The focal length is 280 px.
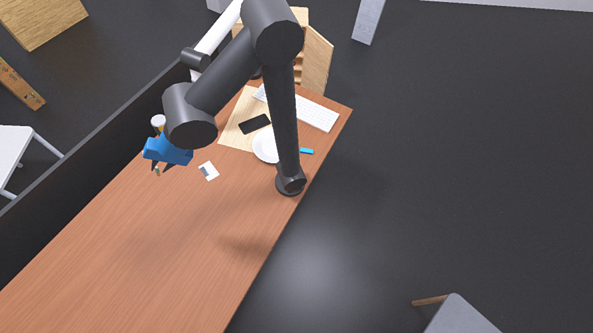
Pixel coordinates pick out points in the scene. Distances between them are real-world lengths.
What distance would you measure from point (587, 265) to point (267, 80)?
8.642 ft

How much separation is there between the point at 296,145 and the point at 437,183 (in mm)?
1717

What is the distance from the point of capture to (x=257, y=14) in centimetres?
51.2

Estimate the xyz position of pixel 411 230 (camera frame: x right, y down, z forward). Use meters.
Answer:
(0.820, 0.454, 2.022)

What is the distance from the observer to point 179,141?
59.8 centimetres

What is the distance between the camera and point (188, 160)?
0.75m

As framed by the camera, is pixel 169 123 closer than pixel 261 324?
Yes

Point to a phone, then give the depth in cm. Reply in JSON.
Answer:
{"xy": [254, 123], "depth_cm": 136.5}

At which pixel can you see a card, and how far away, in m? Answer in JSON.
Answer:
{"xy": [208, 170], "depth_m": 1.237}

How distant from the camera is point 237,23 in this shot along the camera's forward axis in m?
1.98

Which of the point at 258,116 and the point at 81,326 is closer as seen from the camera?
the point at 81,326

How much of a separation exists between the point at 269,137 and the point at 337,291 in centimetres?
109.6

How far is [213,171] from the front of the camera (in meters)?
1.24

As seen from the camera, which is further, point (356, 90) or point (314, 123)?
point (356, 90)

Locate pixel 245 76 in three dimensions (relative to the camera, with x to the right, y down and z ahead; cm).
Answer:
(-10.3, -17.9, 57.0)

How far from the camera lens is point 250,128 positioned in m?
1.35

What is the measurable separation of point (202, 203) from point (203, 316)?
0.41 metres

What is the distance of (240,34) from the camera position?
1.777 feet

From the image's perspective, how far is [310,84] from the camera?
237.4 centimetres
